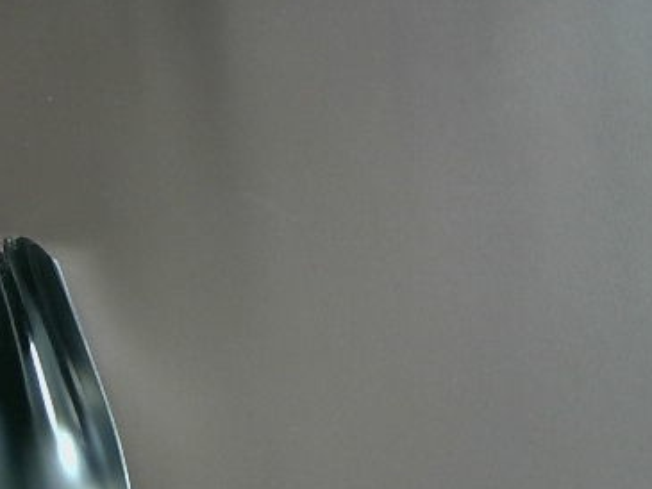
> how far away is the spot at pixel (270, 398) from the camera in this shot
32.3 centimetres
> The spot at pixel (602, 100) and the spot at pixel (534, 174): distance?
3.9 centimetres
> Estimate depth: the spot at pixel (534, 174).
32.7 centimetres
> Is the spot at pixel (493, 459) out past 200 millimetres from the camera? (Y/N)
Y
